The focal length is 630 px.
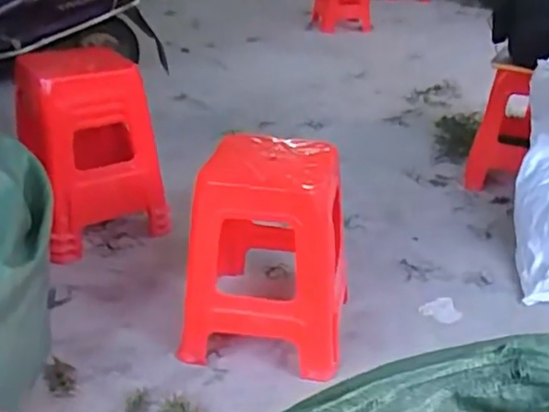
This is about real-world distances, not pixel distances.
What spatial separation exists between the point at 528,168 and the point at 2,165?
1626 mm

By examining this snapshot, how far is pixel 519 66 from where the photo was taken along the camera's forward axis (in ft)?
7.795

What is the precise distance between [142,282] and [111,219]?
0.843 ft

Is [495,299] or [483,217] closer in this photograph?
[495,299]

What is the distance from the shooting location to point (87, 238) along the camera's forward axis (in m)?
2.128

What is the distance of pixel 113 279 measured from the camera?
6.647 ft

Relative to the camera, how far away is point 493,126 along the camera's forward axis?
2.645 meters

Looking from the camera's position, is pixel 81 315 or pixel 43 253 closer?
pixel 43 253

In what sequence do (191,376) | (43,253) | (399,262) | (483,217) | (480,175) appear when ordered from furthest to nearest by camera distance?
(480,175) → (483,217) → (399,262) → (191,376) → (43,253)

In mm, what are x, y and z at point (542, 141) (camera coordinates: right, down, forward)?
(895, -215, 2051)

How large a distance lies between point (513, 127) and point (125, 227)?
1.719 m

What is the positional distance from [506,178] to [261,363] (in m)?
1.386

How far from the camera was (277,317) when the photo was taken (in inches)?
57.22

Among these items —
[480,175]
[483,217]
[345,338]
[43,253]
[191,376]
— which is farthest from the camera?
[480,175]

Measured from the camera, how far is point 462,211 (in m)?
2.420

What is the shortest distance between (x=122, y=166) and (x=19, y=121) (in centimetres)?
35.2

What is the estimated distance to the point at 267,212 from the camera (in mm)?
1370

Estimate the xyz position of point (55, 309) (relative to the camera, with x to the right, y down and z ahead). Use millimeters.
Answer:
(-626, 295, 1833)

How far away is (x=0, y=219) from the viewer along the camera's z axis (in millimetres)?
1382

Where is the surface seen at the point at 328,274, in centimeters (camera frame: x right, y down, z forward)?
(13.1, 16.5, 150.3)

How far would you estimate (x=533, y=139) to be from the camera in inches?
83.07

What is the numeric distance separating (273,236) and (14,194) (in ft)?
2.298

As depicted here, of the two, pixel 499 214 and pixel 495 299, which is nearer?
pixel 495 299
